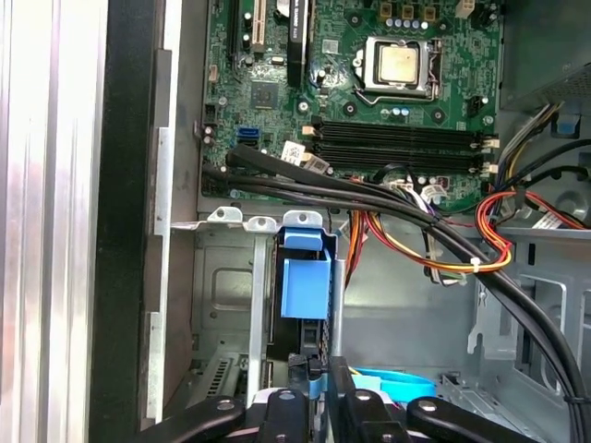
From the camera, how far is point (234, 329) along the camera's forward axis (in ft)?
1.036

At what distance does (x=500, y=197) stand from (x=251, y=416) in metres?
0.277

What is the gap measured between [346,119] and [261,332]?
0.667 ft

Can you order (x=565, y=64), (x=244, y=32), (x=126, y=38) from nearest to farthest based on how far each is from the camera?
(x=126, y=38), (x=565, y=64), (x=244, y=32)

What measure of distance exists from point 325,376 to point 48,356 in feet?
0.921

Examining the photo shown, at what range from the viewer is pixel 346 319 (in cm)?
32.2

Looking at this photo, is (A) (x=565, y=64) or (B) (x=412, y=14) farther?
(B) (x=412, y=14)

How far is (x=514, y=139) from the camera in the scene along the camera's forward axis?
0.307m

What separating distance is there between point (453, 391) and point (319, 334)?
0.191 m

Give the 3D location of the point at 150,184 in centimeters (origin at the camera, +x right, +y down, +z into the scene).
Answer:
(-5.8, -1.7, 14.6)

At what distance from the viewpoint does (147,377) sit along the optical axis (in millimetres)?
150

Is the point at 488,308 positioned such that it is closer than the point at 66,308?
Yes

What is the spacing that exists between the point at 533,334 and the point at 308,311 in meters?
0.141

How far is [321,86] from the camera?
30.3 centimetres

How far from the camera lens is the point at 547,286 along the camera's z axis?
0.958 ft

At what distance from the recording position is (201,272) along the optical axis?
1.029 feet

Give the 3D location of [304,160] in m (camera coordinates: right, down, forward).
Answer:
(0.007, -0.052, 0.288)

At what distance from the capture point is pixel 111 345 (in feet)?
0.468

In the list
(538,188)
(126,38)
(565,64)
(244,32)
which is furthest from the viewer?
(538,188)

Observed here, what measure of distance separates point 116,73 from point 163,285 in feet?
0.283

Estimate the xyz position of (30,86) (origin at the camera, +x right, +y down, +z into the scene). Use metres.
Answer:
(-0.230, -0.121, 0.312)

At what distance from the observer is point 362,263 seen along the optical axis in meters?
0.323
